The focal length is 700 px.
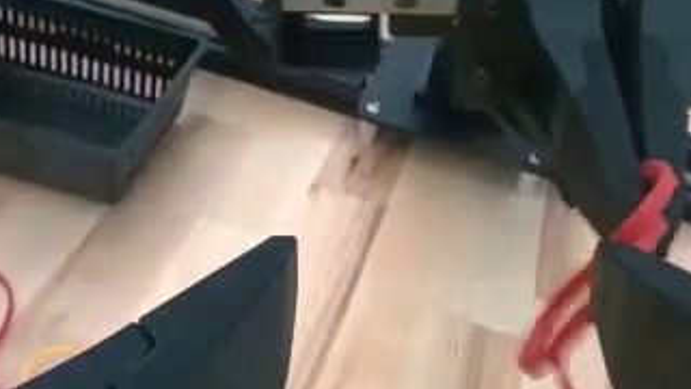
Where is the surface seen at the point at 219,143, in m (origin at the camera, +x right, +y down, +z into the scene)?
(-0.076, -0.031, 0.430)

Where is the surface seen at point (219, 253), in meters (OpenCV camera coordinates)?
(-0.065, 0.030, 0.372)

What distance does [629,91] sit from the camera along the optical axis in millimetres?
160

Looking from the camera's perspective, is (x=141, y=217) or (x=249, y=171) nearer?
(x=141, y=217)

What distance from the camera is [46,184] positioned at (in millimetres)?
381

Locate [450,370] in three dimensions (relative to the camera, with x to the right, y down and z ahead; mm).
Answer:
(51, 84, 341)

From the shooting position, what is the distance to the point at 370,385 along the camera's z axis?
330 mm

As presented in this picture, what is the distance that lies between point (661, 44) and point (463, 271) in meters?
0.24

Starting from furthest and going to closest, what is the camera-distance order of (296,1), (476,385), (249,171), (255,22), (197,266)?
1. (255,22)
2. (249,171)
3. (197,266)
4. (476,385)
5. (296,1)

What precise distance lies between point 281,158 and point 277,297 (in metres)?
0.34

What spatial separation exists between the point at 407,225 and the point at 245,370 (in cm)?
32.5

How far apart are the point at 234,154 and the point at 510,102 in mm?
263

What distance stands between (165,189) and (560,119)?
11.03 inches

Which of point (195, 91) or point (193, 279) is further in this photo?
point (195, 91)

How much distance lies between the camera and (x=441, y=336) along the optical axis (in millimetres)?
354

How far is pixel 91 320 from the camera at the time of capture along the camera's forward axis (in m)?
0.33

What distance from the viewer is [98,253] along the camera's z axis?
1.185 ft

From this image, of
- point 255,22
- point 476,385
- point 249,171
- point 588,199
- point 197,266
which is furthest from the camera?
point 255,22

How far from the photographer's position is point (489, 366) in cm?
34.6

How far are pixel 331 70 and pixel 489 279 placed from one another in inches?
8.09

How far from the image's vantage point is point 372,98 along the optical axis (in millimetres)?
444

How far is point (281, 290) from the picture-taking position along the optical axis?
0.314 feet

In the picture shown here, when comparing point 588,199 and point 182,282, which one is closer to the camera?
point 588,199
